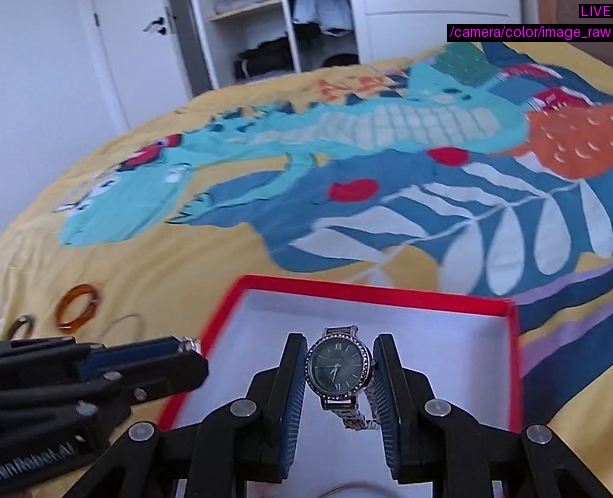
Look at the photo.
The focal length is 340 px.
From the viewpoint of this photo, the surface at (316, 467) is 18 centimeters away.
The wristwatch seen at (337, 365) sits 10 centimeters from the camera.
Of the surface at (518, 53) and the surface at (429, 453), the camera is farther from the surface at (518, 53).
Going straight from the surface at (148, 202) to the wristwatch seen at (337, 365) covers 52 centimeters.
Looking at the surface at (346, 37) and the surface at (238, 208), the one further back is the surface at (346, 37).
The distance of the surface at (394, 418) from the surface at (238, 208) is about 38 centimeters.
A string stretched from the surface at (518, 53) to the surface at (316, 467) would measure 88 centimeters.
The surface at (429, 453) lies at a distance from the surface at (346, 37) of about 200 centimeters.
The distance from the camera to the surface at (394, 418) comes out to 7 centimeters.
